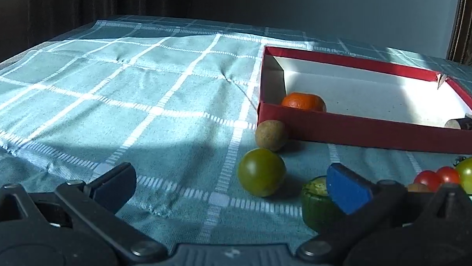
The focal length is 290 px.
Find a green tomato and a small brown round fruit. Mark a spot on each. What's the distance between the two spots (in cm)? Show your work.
Green tomato: pixel (262, 173), depth ≈ 18.8 cm
Small brown round fruit: pixel (271, 136), depth ≈ 23.8 cm
Offset across the image ≈ 2.2 cm
Depth offset = 23.8 - 18.8 = 5.0 cm
Distance = √(offset across the image² + depth offset²) = √(2.2² + 5.0²) = 5.5 cm
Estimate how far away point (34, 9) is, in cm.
70.1
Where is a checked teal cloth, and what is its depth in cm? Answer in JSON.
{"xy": [104, 89], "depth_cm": 32.5}
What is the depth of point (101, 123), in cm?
26.0
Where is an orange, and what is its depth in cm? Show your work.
Pixel: (304, 101)
Edges: (283, 98), (325, 104)
Size in the image = √((325 - 283)² + (104 - 98)²) = 42 px
Physical size ≈ 4.2 cm
Depth = focal length × physical size / size in the image = 290 × 4.2 / 42 = 29.0 cm
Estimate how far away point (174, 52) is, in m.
0.461
